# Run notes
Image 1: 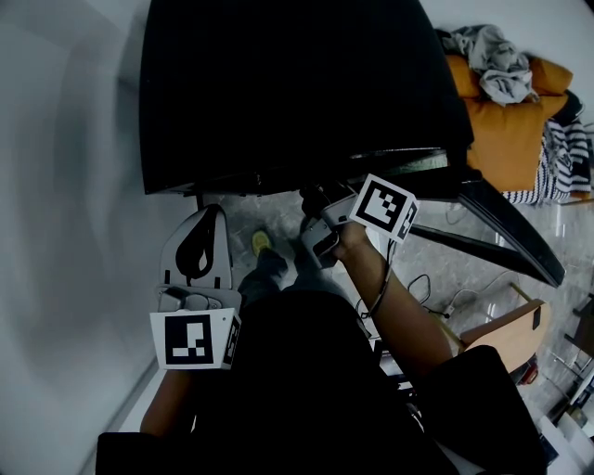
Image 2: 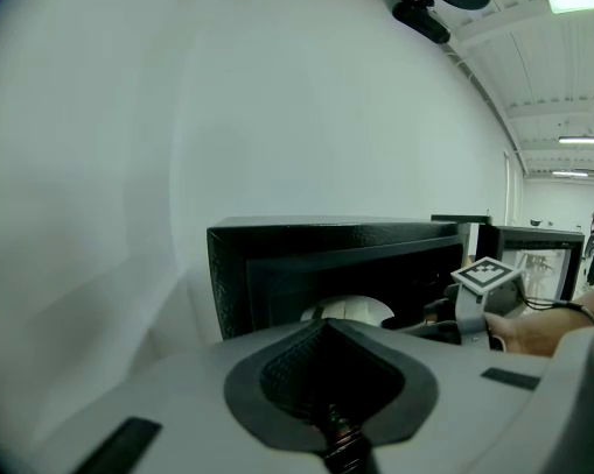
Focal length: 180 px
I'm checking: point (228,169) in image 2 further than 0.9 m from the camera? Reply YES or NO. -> NO.
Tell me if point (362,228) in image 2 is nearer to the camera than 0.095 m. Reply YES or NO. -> NO.
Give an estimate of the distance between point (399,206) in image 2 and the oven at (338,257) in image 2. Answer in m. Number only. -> 0.817
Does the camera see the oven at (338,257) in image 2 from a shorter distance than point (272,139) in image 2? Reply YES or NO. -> YES.
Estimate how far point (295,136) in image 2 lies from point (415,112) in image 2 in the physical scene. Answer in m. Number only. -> 0.775
